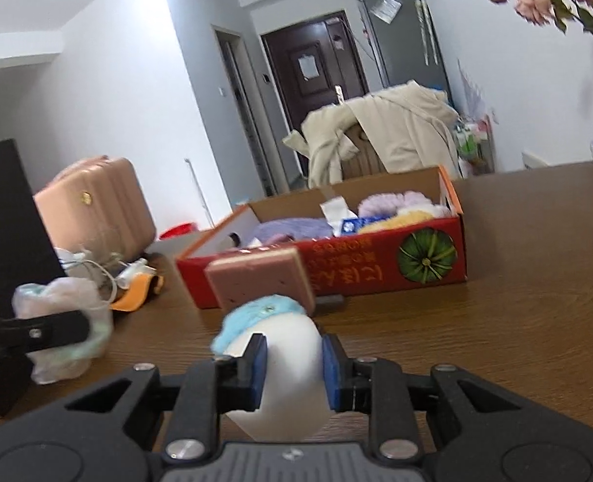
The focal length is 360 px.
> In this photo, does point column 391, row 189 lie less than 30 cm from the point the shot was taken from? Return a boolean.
false
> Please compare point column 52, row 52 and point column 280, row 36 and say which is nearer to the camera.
point column 52, row 52
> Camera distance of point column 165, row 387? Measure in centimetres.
8.6 cm
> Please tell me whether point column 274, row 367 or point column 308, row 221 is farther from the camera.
point column 308, row 221
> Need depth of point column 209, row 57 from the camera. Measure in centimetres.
304.6 cm
